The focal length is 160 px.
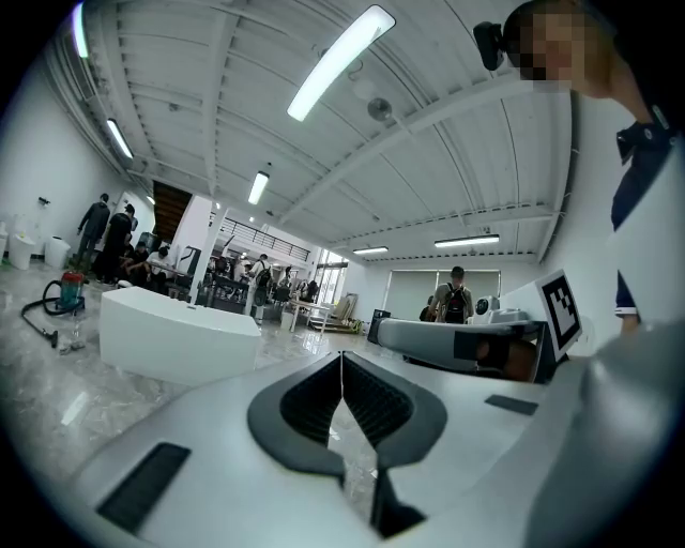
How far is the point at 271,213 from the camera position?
3.420 m

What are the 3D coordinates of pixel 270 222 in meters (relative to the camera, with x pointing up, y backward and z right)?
(1.446, -4.220, -2.034)

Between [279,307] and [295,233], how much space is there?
2354mm

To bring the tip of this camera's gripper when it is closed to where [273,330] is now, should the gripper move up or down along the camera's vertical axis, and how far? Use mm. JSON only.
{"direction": "down", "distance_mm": 1327}

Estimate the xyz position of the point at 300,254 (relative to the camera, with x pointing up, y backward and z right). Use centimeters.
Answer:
(81.1, -665.9, -178.6)

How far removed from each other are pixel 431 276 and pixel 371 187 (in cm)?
360.5

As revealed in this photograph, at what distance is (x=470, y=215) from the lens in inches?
91.07

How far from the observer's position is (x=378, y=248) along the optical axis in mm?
4151

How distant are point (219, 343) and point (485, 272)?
5648mm

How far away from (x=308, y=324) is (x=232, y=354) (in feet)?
13.745

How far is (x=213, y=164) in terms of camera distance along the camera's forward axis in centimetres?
223.8

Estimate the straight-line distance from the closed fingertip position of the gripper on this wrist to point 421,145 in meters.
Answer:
2.250

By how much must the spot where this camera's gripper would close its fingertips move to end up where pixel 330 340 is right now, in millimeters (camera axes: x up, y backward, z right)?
(-1747, -4006, -340)

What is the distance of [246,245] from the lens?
6.372 m

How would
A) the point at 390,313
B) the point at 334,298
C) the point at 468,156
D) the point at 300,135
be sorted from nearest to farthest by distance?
the point at 468,156 < the point at 300,135 < the point at 390,313 < the point at 334,298

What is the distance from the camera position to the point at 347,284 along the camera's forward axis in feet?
22.124

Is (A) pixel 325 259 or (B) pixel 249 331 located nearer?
(B) pixel 249 331

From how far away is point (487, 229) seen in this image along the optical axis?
248.2cm

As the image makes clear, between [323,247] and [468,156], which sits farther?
[323,247]

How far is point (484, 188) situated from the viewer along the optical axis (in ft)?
5.602

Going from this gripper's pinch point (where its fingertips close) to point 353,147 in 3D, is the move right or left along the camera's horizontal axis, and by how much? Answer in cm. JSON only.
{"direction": "right", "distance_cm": 13.4}

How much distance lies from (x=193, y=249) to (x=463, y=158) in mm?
5833

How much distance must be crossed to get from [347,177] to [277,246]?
16.230 ft

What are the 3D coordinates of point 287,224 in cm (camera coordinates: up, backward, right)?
(145.4, -452.6, -162.9)

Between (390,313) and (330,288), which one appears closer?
(390,313)

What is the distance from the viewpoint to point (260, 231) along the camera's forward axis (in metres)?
6.639

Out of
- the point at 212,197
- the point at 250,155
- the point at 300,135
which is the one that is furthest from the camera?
the point at 212,197
